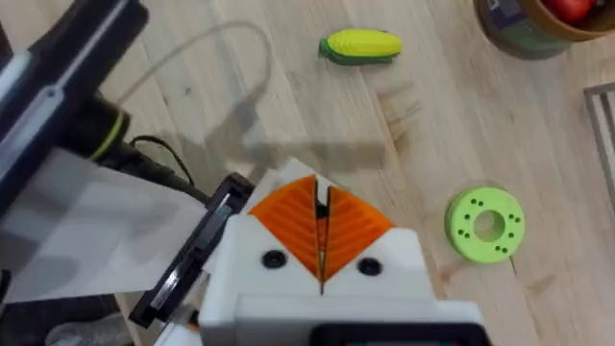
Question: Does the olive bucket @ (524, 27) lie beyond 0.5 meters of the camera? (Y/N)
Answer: N

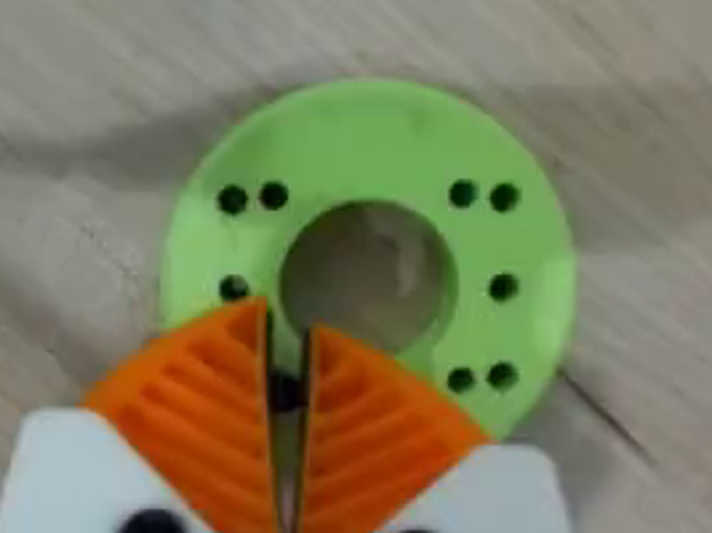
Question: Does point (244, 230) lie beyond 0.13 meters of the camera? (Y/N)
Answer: Y

